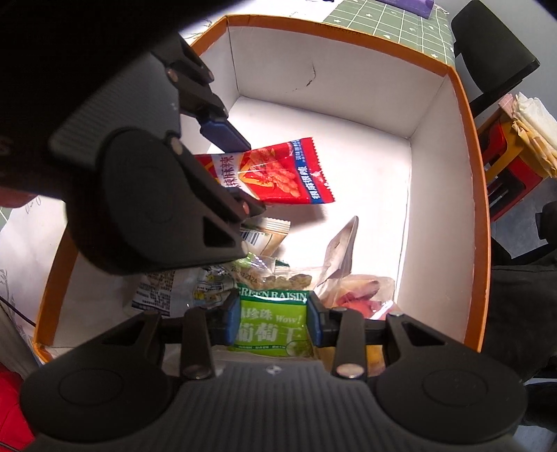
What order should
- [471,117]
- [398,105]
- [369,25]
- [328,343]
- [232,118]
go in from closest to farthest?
[328,343] < [471,117] < [398,105] < [232,118] < [369,25]

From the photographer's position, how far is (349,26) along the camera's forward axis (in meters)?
0.349

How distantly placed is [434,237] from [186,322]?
16.4 centimetres

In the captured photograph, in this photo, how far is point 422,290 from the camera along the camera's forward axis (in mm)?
155

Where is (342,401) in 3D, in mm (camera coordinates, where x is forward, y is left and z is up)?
(45, -14, -35)

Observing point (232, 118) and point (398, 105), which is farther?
point (232, 118)

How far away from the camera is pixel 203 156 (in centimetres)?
18.0

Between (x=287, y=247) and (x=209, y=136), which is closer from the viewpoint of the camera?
(x=209, y=136)

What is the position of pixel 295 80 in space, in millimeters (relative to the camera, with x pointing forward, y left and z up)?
(227, -22, 154)

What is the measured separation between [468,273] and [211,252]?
124 millimetres

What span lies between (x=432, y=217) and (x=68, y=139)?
0.685ft

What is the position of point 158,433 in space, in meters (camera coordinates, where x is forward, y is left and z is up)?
(0.035, 0.021, -0.037)

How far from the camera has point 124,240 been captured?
0.174ft

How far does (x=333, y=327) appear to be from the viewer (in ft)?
0.310

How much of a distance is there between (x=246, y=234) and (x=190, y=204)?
9.5cm

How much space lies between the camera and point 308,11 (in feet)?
1.213

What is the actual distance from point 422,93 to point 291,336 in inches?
9.10

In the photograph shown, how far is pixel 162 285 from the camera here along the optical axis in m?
0.152

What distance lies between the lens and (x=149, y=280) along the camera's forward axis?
0.498 feet

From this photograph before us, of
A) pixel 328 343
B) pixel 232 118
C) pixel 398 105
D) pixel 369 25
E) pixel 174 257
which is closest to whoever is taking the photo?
pixel 174 257

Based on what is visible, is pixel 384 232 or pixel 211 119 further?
pixel 384 232

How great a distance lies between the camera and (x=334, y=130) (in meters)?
0.255

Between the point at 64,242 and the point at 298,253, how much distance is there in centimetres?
17.1
